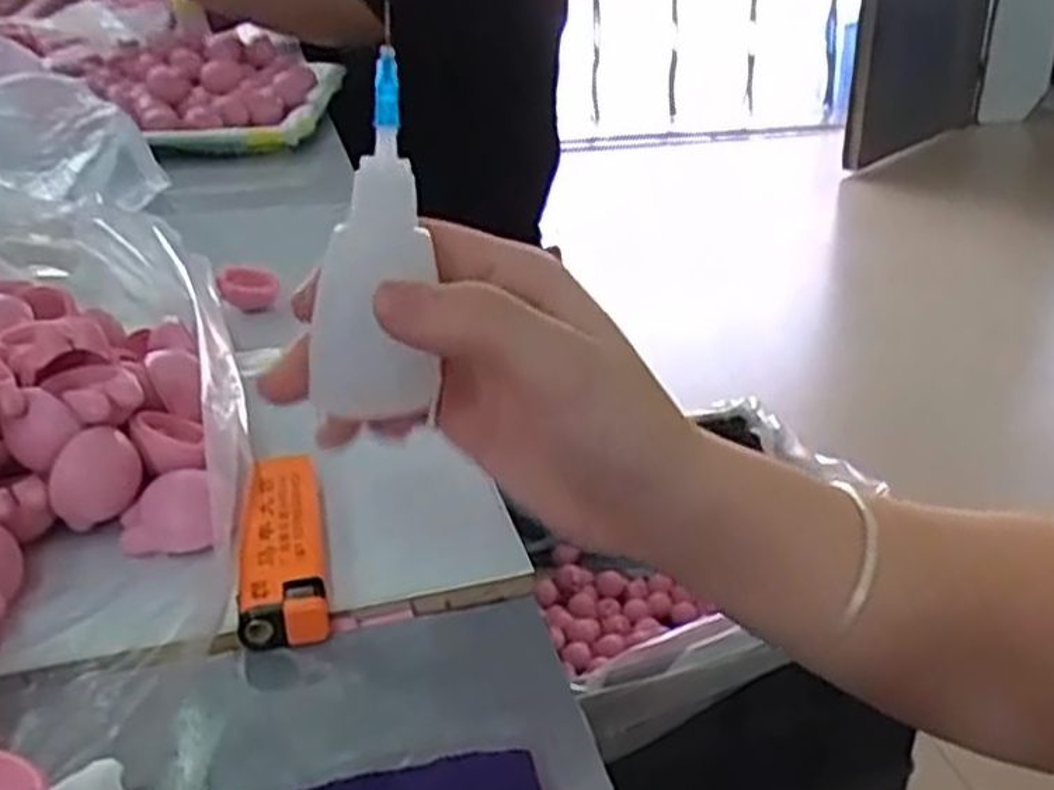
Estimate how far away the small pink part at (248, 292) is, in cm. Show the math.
Edge pixels: (217, 289), (280, 289)
Actual size ≈ 3.0 cm
Size in the image = 280 − 217 = 63 px
Focal length ≈ 1020 px
Distance = focal length × actual size ÷ size in the image = 1020 × 3.0 ÷ 63 = 48.6 cm
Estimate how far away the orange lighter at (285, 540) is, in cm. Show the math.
Edge pixels: (275, 457), (285, 646)
Actual size ≈ 5.6 cm
Size in the image = √((285 − 275)² + (646 − 457)²) = 189 px
Distance = focal length × actual size ÷ size in the image = 1020 × 5.6 ÷ 189 = 30.2 cm
